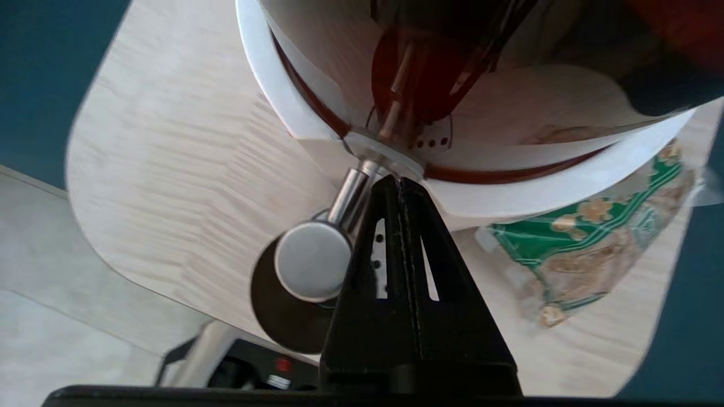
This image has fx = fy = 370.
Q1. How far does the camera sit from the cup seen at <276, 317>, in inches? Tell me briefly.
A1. The cup seen at <276, 317> lies at roughly 8.3 in from the camera.

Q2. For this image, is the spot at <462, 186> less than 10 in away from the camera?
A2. Yes.

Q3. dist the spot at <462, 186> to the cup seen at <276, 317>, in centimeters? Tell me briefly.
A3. As the crow flies, the spot at <462, 186> to the cup seen at <276, 317> is 13.5 cm.

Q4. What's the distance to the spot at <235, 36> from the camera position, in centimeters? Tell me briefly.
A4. The spot at <235, 36> is at a depth of 40.6 cm.

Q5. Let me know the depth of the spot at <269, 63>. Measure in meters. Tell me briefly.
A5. The estimated depth of the spot at <269, 63> from the camera is 0.142 m.

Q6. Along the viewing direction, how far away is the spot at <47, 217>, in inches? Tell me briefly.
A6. The camera sees the spot at <47, 217> at a depth of 48.4 in.

